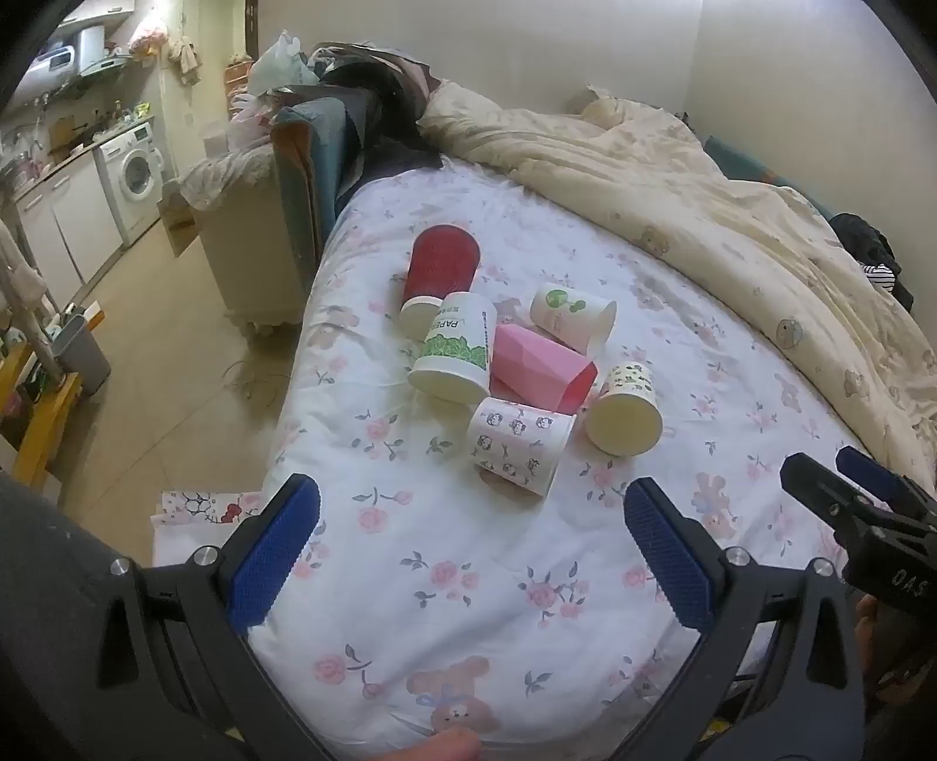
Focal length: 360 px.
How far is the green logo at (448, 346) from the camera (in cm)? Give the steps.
Physical span ≈ 5.1 cm
Edges: (425, 342), (486, 355)
Span in pixels = √((486 - 425)² + (355 - 342)²) = 62 px
Depth = focal length × physical span / span in pixels = 360 × 5.1 / 62 = 29.6 cm
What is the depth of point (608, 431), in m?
0.300
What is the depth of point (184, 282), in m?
1.192
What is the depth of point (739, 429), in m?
0.335
